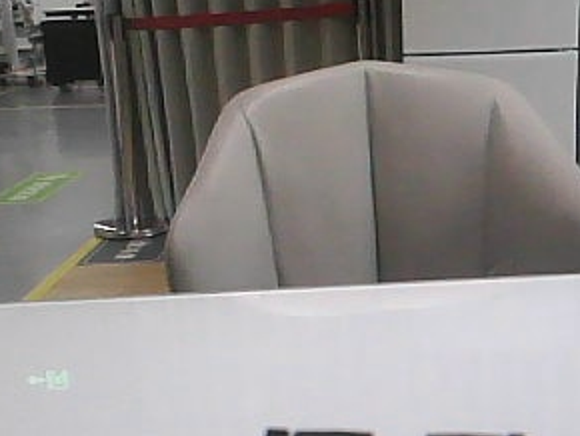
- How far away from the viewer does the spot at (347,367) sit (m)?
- 0.701 metres
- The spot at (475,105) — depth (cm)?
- 115.7 centimetres
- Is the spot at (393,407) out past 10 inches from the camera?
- yes
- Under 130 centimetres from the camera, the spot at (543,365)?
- yes
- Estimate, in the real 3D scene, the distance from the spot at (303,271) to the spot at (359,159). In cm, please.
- 15.4 centimetres
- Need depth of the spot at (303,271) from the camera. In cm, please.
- 115.3 centimetres
